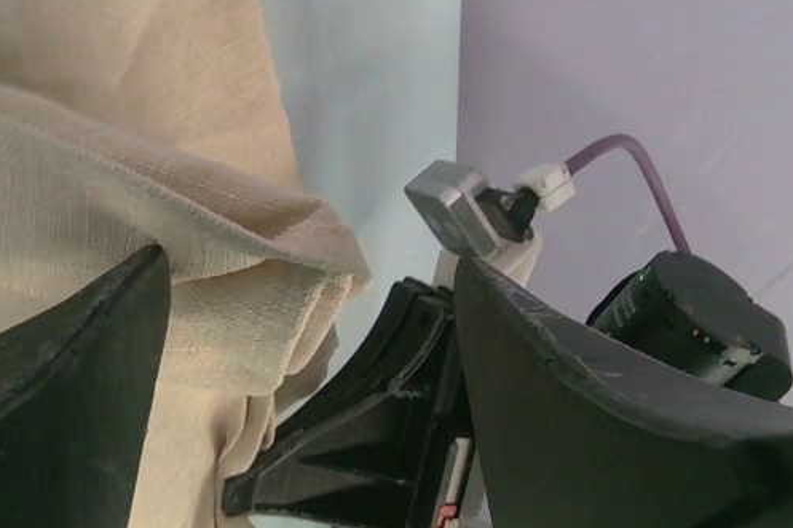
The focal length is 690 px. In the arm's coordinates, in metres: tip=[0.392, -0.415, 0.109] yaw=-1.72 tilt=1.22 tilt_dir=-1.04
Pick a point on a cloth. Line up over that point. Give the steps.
Cloth: pixel (83, 82)
Where the gripper would land: (312, 271)
Error right in the image ≈ 0.025 m (measured parallel to the ground, though from here the point appears left of the landing spot)
Error up in the image ≈ 0.035 m
Image right, in the arm's axes = (cos(yaw), sin(yaw)) = (cos(-1.72), sin(-1.72)) = (-0.149, -0.989)
Image up, in the arm's axes = (-sin(yaw), cos(yaw)) = (0.989, -0.149)
Move = error right × image right + error up × image up = 0.025 × (-0.149, -0.989) + 0.035 × (0.989, -0.149) = (0.031, -0.030) m
New position = tip + move = (0.392, -0.415) + (0.031, -0.030) = (0.423, -0.445) m
Length of the move = √(0.031² + (-0.030)²) = 0.043 m
Lined up before the move (within 0.02 m)? 0.043 ≥ 0.02, so no
